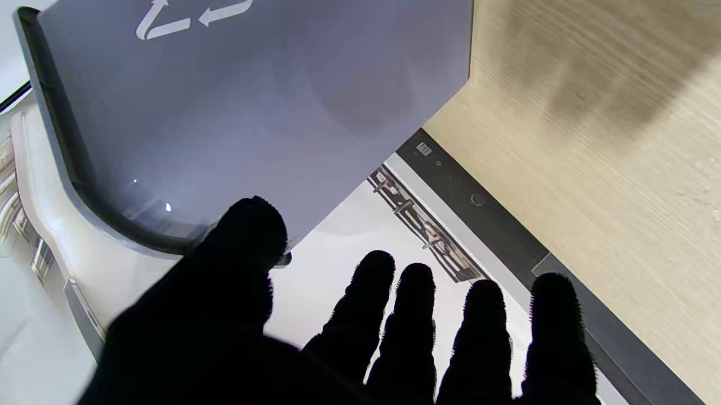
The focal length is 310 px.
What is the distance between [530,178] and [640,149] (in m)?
0.149

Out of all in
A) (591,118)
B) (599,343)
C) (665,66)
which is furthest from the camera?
(599,343)

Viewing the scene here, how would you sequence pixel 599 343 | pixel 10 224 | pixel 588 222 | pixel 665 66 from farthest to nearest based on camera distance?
1. pixel 10 224
2. pixel 599 343
3. pixel 588 222
4. pixel 665 66

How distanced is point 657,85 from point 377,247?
1.426ft

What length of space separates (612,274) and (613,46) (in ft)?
0.883

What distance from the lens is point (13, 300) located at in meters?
0.582

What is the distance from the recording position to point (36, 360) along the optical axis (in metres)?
0.533

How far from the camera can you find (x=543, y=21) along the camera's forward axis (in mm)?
184

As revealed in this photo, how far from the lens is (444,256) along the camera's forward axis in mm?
531

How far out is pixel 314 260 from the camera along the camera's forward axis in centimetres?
53.9

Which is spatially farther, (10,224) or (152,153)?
(10,224)

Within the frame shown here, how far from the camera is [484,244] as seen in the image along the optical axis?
0.530 meters

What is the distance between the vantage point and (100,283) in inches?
20.63

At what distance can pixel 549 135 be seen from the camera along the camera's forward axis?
9.98 inches

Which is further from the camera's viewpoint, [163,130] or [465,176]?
[465,176]

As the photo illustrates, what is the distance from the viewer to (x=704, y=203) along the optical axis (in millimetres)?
173

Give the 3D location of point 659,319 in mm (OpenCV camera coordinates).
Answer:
(299, 118, 309)

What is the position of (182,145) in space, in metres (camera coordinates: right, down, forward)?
(-0.098, -0.032, 0.164)

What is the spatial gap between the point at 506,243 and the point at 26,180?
100.6 cm

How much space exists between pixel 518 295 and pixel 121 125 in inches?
21.26

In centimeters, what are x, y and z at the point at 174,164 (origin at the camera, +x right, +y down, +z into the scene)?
(-10.3, -2.2, 16.5)

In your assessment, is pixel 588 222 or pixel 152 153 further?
pixel 588 222

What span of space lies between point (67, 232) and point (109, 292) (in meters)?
0.180
